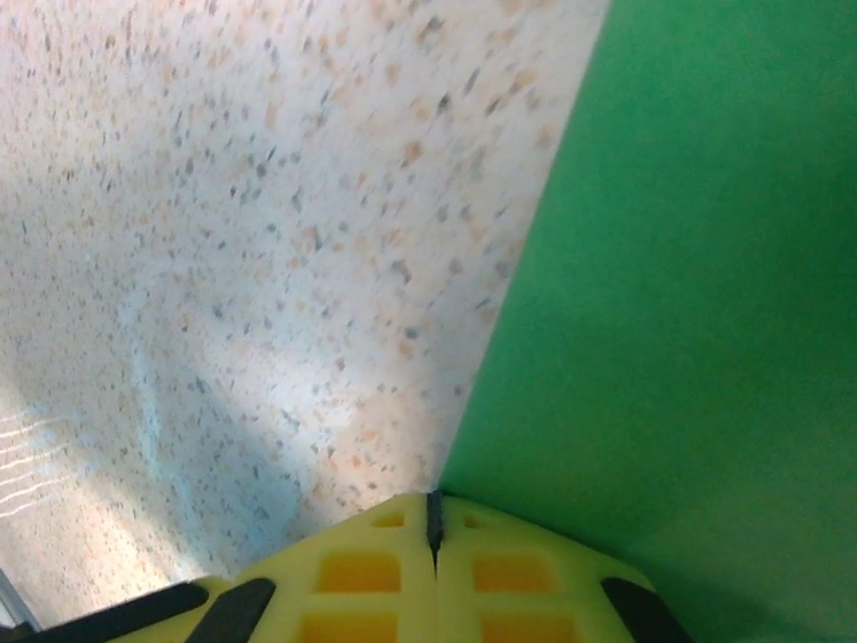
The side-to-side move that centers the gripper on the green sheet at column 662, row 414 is 1.1 in to the right.
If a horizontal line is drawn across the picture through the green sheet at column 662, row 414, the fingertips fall below it.
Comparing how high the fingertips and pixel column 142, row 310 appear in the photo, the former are lower.
